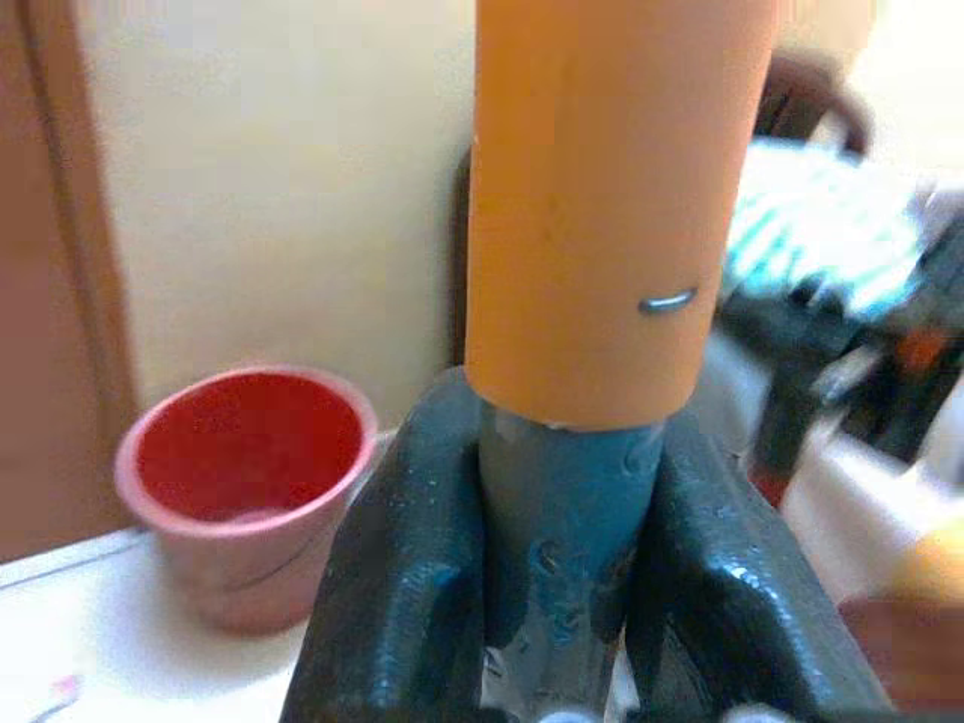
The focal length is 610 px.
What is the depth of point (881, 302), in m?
0.548
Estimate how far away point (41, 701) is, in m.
0.728
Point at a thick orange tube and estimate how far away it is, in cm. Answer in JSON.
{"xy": [618, 104], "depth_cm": 5.7}
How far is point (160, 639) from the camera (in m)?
0.814
